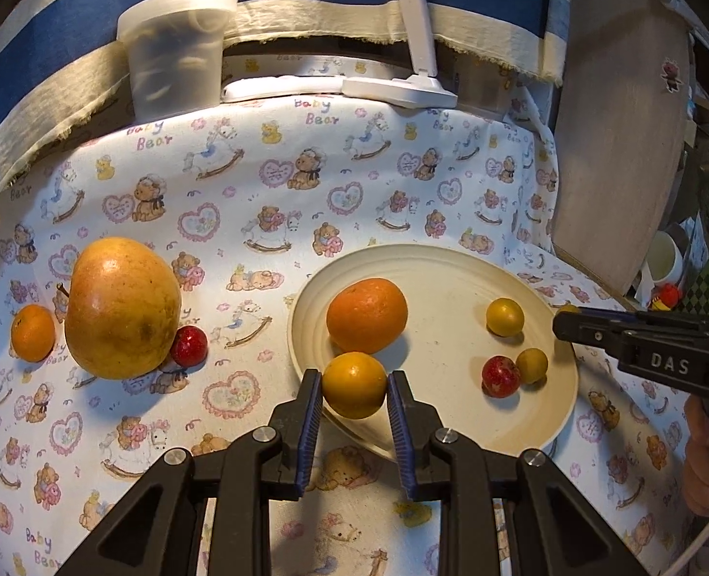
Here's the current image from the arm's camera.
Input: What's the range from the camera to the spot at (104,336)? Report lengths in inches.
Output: 4.3
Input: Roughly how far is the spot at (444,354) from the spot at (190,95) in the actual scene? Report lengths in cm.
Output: 27.2
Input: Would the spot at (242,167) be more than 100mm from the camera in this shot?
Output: yes
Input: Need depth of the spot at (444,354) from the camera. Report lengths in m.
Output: 0.193
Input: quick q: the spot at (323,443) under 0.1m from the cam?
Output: no
